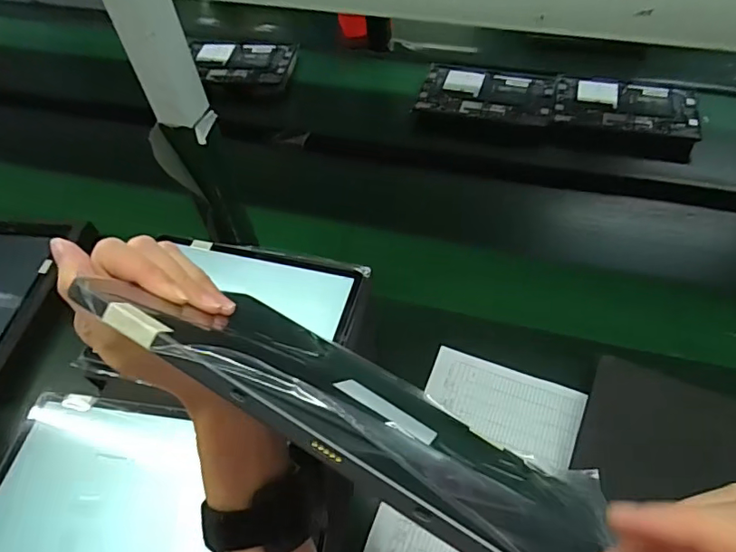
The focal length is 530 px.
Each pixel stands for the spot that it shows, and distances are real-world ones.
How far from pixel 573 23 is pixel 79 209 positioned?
2.02m

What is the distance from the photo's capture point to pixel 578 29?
0.40 meters

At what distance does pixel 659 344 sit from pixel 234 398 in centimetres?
95.8

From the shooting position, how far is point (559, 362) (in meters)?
0.68

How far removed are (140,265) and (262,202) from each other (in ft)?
3.24

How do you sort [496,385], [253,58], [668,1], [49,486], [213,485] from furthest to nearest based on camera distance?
[253,58], [496,385], [49,486], [668,1], [213,485]

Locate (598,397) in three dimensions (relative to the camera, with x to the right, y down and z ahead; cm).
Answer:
(28.4, 15.0, 63.7)

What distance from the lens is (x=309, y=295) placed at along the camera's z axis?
0.57 metres

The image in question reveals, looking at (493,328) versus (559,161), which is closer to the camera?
(493,328)

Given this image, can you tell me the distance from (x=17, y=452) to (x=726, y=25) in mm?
688

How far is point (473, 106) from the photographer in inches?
41.25

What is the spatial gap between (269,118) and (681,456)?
1012mm

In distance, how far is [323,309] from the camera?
1.831ft

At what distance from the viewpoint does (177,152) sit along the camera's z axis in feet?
1.90

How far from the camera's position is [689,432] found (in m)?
0.57

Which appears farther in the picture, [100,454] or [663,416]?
[663,416]

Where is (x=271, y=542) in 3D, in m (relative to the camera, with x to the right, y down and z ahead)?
(-0.049, 0.135, 0.270)

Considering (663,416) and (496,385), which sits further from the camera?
(496,385)

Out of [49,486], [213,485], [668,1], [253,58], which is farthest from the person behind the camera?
[253,58]

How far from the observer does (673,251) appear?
0.92 m

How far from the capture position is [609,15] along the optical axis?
38.7cm

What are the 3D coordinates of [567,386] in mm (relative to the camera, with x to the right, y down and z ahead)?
(254, 141, 661)

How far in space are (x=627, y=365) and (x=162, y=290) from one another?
574 mm
